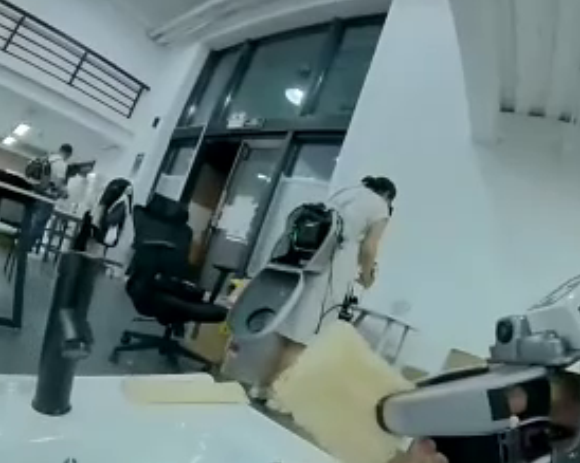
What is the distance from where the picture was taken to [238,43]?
540.6 cm

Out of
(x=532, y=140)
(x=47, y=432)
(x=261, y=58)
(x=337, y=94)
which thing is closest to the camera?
(x=47, y=432)

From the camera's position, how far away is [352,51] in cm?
405.0

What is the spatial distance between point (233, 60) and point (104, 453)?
19.701ft

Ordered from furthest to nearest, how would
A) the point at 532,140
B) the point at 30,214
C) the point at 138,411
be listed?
1. the point at 532,140
2. the point at 30,214
3. the point at 138,411

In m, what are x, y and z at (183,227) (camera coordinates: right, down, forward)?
(-0.764, -0.047, 2.244)

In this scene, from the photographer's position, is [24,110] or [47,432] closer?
[47,432]

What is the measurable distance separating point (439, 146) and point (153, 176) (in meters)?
4.45

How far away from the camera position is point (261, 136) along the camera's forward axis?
4.29 meters

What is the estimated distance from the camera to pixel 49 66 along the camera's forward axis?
175.47 inches

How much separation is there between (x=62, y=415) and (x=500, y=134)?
9.988 ft

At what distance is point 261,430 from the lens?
1.337 ft

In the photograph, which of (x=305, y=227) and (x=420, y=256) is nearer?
(x=305, y=227)

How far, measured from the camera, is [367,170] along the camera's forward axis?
114.24 inches

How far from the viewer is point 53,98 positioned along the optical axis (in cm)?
461.0

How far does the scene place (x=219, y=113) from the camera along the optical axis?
4954mm

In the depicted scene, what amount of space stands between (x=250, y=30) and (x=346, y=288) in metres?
5.01

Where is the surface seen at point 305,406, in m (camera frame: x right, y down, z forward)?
(0.010, 0.106, 0.174)

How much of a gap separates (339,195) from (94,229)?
13.305ft

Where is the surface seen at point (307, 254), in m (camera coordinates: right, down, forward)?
(0.094, 0.118, 1.664)

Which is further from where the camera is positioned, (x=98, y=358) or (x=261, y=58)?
(x=261, y=58)

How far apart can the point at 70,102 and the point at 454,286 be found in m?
6.24

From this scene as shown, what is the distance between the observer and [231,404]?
1.470 feet
